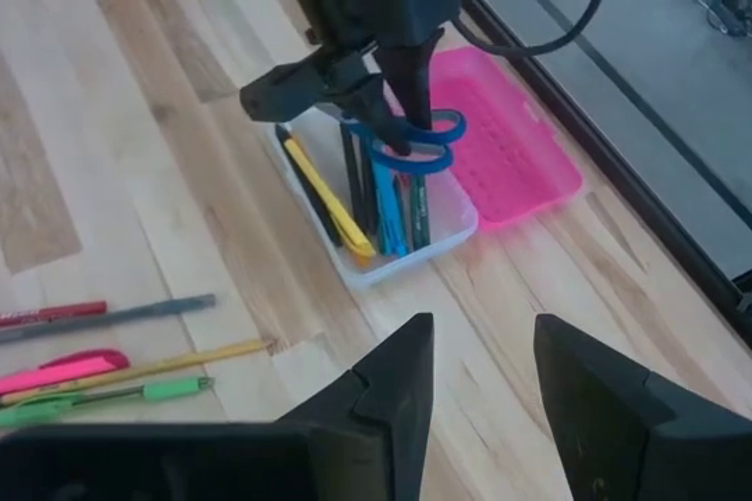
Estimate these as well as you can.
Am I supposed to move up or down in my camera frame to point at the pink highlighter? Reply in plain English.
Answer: Down.
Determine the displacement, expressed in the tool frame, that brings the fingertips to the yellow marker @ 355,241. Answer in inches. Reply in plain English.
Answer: Move the gripper 3.3 inches left, 2.8 inches down and 10.6 inches forward.
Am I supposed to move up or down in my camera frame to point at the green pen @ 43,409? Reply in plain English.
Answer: Down.
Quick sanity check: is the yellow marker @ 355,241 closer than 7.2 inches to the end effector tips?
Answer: No
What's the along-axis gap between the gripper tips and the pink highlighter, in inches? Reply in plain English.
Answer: 6.6 inches in the pointing direction.
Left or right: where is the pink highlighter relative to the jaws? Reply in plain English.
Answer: Pretty sure it's left.
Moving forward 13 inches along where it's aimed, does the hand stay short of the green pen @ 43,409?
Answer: No
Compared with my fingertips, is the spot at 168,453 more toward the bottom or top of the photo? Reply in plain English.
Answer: The spot at 168,453 is nearer the bottom of the photo than the fingertips.
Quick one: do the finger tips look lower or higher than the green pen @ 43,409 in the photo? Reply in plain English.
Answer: The finger tips are higher in the photo.
